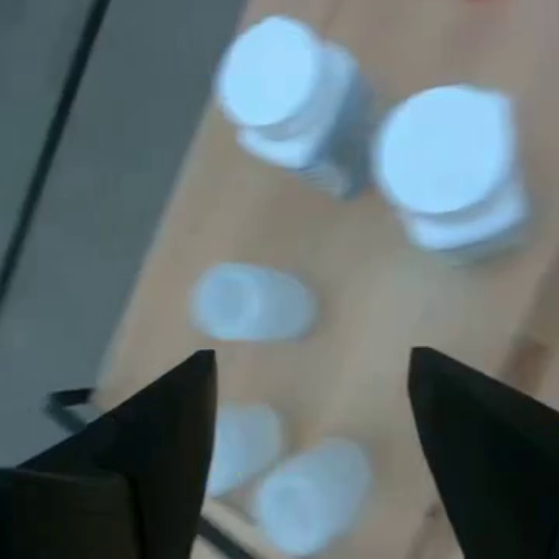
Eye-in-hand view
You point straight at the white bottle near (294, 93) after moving 0 inches left and 2 inches up.
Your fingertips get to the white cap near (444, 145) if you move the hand 2 inches right, 2 inches up and 2 inches forward.
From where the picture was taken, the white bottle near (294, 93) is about 7 inches away.
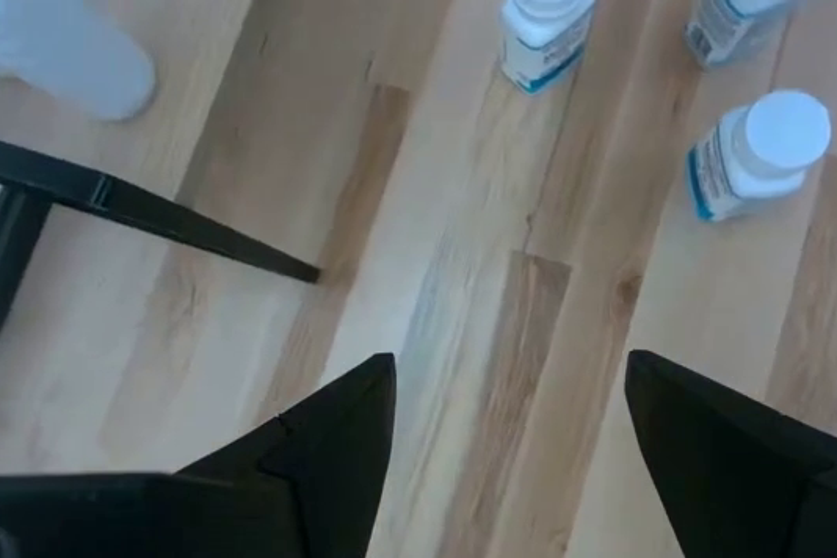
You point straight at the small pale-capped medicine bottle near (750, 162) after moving 5 inches right and 1 inch up.
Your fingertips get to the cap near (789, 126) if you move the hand 6 inches right, 2 inches up and 6 inches forward.
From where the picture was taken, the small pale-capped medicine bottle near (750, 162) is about 10 inches away.
